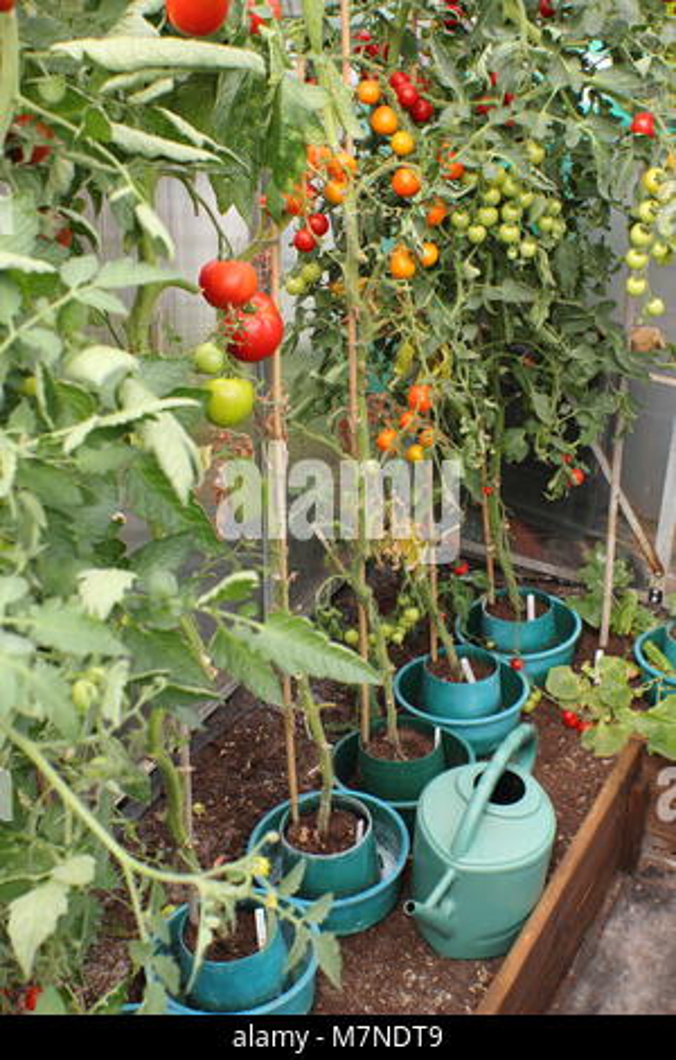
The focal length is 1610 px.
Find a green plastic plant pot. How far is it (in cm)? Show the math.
Location: (273, 1007)
Edges: (125, 1007), (314, 979)
Size in pixels = sqrt((314 - 125)^2 + (1007 - 979)^2) = 191 px
Actual size: about 26.7 cm
Distance = focal length * actual size / size in pixels = 1610 * 26.7 / 191 = 225.1 cm
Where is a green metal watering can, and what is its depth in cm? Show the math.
Location: (481, 853)
Edges: (454, 957), (521, 725)
Size in pixels = sqrt((521 - 454)^2 + (957 - 725)^2) = 241 px
Actual size: about 35.6 cm
Distance = focal length * actual size / size in pixels = 1610 * 35.6 / 241 = 237.8 cm
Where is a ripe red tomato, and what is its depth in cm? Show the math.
Location: (258, 330)
Edges: (244, 359), (269, 296)
Size in pixels = sqrt((269 - 244)^2 + (359 - 296)^2) = 68 px
Actual size: about 8.2 cm
Distance = focal length * actual size / size in pixels = 1610 * 8.2 / 68 = 194.1 cm
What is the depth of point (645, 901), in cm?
266.6
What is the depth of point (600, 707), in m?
2.988
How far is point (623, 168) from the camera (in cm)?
259.9
